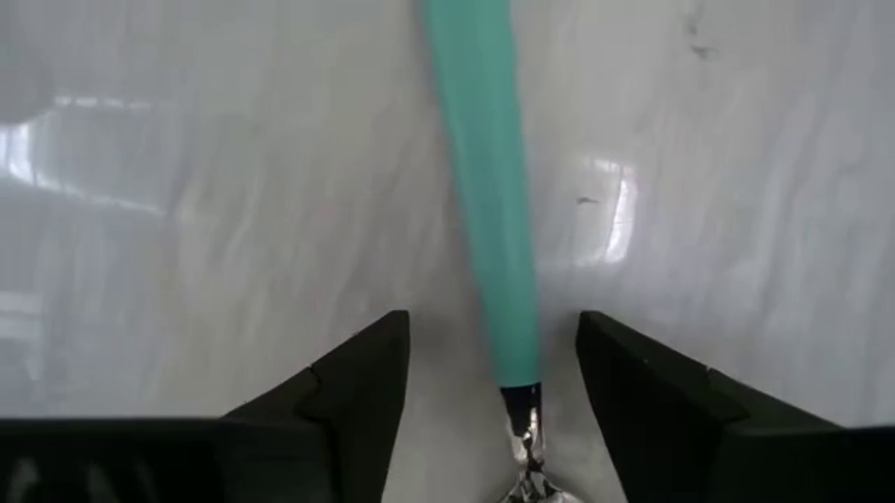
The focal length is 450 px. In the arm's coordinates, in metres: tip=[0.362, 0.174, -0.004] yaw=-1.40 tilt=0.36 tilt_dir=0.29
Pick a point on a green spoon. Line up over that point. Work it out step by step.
Green spoon: pixel (490, 210)
Spot straight below the gripper: (495, 332)
Offset right in the image ≈ -0.001 m
Offset up in the image ≈ 0.029 m
Image right, in the arm's axes = (cos(yaw), sin(yaw)) = (cos(-1.40), sin(-1.40)) = (0.170, -0.985)
Image up, in the arm's axes = (-sin(yaw), cos(yaw)) = (0.985, 0.170)
Move = offset right × image right + offset up × image up = -0.001 × (0.170, -0.985) + 0.029 × (0.985, 0.170) = (0.028, 0.006) m
Target = tip + move = (0.362, 0.174) + (0.028, 0.006) = (0.390, 0.180) m
Distance to move = √(0.028² + 0.006²) = 0.029 m
Lined up to begin with (within 0.02 m)? 0.029 ≥ 0.02, so no
